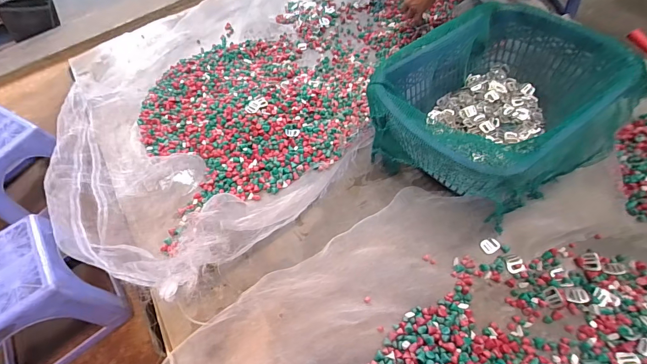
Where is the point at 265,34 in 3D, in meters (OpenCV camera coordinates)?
(-0.199, -0.507, 1.166)

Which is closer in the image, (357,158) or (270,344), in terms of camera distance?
(270,344)

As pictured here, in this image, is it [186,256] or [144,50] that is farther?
[144,50]

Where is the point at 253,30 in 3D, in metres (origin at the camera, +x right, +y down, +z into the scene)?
(-0.245, -0.526, 1.184)

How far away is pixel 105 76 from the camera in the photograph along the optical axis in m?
1.122

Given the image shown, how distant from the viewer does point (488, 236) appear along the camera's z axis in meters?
0.662

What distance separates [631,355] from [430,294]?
1.013 ft

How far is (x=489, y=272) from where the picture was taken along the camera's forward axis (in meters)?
0.630

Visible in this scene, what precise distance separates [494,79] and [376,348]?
705 mm

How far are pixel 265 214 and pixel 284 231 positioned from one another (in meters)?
0.081

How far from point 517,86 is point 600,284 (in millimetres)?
480

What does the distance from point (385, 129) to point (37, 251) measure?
729mm

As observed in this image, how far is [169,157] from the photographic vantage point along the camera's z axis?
0.838 metres

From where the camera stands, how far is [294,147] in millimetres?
818

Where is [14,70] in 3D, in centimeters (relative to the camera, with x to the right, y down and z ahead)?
(-137.5, -49.7, 152.0)

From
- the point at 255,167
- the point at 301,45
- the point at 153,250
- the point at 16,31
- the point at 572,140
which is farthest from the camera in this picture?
the point at 16,31

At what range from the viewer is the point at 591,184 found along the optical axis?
0.666m

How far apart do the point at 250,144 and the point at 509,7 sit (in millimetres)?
685

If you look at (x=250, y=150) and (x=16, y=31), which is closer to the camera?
(x=250, y=150)

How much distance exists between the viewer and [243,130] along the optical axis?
847 millimetres

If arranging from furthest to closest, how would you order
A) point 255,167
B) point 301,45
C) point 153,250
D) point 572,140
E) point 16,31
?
1. point 16,31
2. point 301,45
3. point 255,167
4. point 153,250
5. point 572,140

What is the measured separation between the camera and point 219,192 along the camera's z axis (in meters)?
0.778

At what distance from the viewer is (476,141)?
2.552 ft
